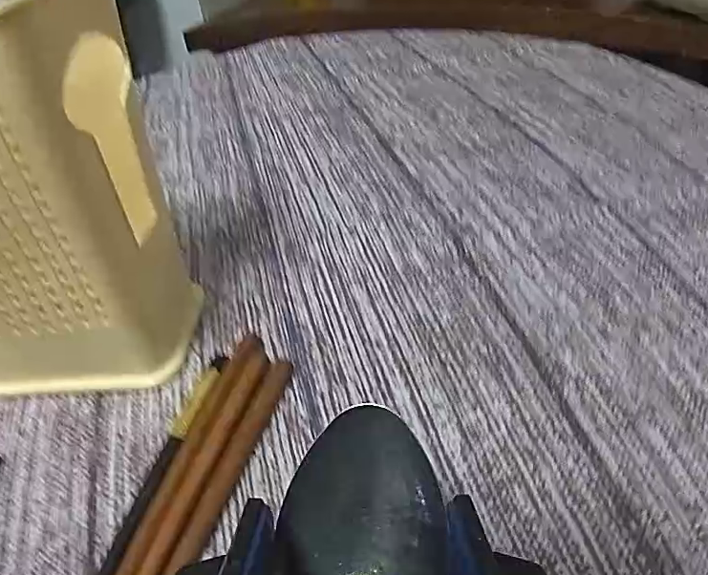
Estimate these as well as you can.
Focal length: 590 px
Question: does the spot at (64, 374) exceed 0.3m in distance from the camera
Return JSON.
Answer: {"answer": false}

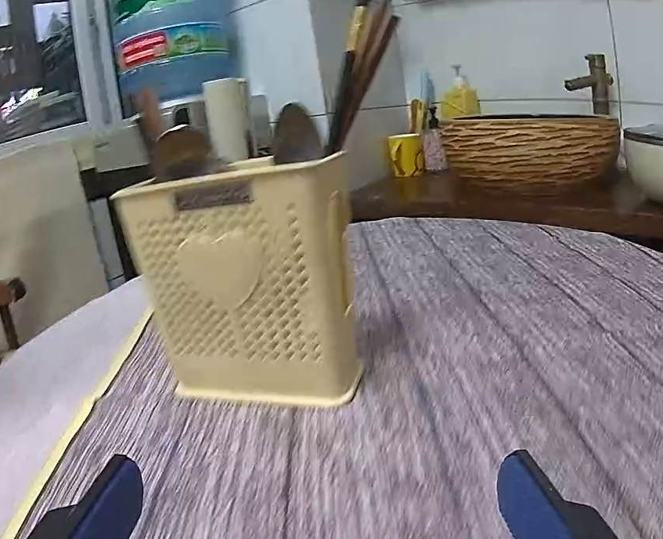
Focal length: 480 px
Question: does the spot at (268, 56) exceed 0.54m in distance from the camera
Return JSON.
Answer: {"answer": true}

